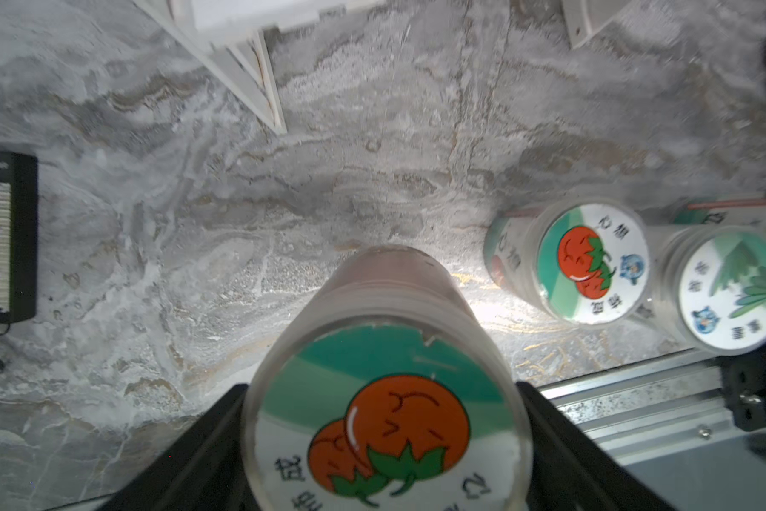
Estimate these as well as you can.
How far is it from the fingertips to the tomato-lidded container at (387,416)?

16 millimetres.

